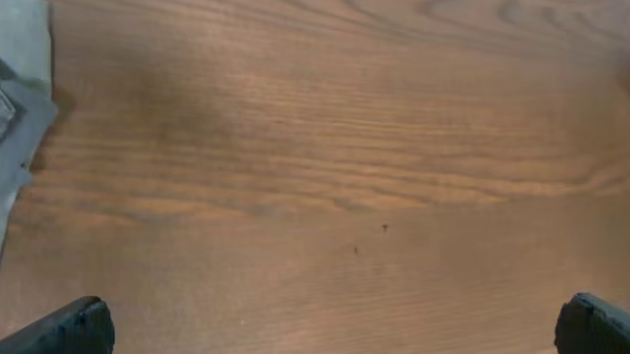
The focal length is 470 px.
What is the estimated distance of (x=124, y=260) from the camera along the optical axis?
353 mm

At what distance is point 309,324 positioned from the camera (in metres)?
0.39

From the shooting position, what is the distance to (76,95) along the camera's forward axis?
0.38 meters

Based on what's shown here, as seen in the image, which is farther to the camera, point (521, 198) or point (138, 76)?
point (521, 198)

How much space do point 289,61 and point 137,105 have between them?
15.0cm

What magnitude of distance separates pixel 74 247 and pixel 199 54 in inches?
7.62

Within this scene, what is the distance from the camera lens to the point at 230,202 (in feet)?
1.30

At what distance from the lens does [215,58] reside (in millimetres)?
434

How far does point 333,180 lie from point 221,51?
0.16 meters

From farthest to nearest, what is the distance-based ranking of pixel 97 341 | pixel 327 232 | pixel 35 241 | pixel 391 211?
pixel 391 211
pixel 327 232
pixel 35 241
pixel 97 341

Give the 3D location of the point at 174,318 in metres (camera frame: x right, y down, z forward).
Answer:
(-0.101, 0.102, 0.353)

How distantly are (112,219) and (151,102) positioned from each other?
103 mm

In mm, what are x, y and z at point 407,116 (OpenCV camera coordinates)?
(98, -64, 493)

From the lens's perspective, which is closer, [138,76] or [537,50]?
[138,76]

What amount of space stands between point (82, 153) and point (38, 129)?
0.231 ft

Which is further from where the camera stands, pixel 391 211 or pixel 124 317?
pixel 391 211

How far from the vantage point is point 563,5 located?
68.0 centimetres

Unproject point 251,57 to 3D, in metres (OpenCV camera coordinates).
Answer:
(-0.060, -0.114, 0.448)

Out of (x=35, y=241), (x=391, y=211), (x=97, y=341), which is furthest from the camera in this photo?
(x=391, y=211)

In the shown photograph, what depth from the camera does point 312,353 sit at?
380 millimetres

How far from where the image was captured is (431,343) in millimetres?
419

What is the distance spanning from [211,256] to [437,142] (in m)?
0.26

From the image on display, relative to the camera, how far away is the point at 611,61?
67.5 centimetres
